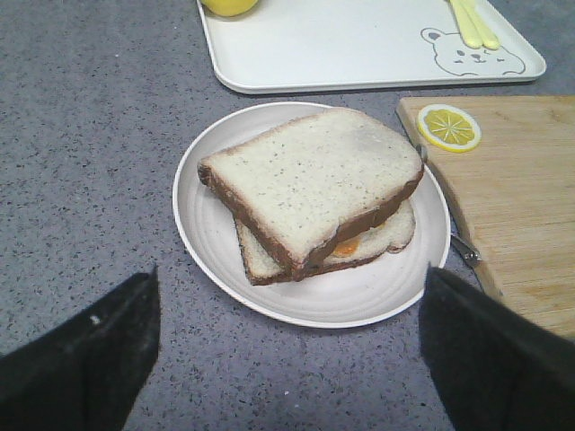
From where this photo was taken, how far away is the spot at (338, 139)? Answer in a sentence.

The depth is 12.8 inches.

Depth-wise, the spot at (503, 334) or the spot at (275, 201): which comes first? Tell me briefly.

The spot at (503, 334).

Is the spot at (241, 241) out past 20 inches from the camera? Reply YES or NO.

NO

Give me the direct distance from the spot at (344, 299) to the spot at (275, 201). Tell me briefly.

approx 3.2 inches

How far away does the spot at (336, 207) sit from the point where this was shot? Answer in a sentence.

I'd say 10.9 inches.

the depth at the spot at (202, 296)? Tell me briefly.

11.1 inches from the camera.

Let me know the depth of the spot at (344, 299). Tell me briefly.

About 11.5 inches.

